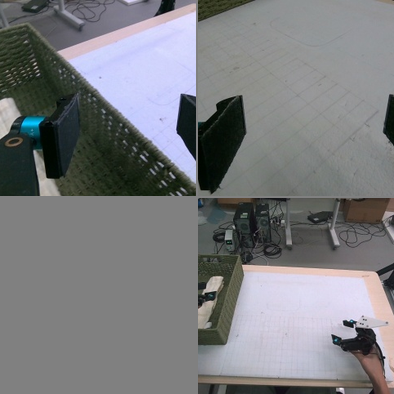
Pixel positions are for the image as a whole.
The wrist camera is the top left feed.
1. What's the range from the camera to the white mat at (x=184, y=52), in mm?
450
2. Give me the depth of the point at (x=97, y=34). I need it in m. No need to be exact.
1.72
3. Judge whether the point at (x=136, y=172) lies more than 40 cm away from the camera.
Nope
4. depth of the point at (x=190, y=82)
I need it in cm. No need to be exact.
38
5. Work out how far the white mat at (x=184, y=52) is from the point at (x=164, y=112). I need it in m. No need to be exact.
0.22
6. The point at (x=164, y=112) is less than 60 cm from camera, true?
Yep
